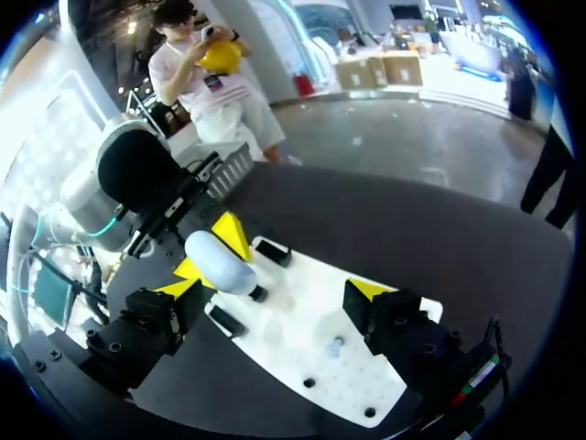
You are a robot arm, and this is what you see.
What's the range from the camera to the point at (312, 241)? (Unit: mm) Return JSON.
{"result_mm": 281}

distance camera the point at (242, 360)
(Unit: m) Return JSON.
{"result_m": 0.199}

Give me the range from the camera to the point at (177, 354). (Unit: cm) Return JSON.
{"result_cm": 23.2}

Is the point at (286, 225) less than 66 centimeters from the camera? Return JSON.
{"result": true}

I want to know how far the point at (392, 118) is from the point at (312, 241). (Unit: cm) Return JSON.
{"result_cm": 211.8}

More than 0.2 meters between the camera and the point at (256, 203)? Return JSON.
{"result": true}

